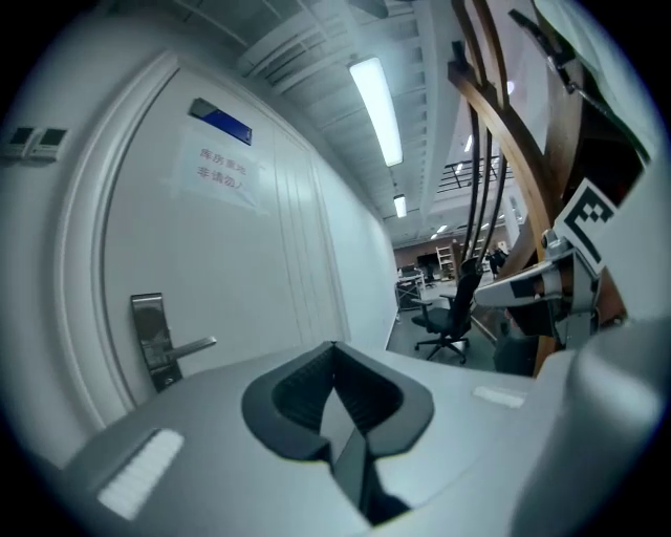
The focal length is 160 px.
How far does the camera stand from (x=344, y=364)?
0.090m

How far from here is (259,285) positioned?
0.480m

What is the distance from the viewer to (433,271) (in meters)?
3.661

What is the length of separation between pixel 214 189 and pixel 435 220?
4.068 metres

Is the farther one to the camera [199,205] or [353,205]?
[353,205]

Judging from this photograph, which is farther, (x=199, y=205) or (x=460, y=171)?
(x=460, y=171)

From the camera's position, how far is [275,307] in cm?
51.6

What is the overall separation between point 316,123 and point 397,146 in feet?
2.511

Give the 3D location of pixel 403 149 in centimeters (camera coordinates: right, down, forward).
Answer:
(85.4, -146.2, 157.5)

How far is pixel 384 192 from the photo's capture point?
8.674 feet

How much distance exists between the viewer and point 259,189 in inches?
21.20

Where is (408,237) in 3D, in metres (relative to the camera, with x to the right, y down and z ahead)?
(1.807, -0.752, 3.564)

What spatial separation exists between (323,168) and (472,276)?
5.013 feet

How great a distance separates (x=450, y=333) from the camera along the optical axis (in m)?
1.232

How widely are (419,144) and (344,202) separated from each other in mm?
1297

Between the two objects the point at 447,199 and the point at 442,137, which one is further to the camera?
the point at 447,199

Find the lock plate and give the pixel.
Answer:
(151, 338)

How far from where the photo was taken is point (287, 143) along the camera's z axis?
2.463 ft
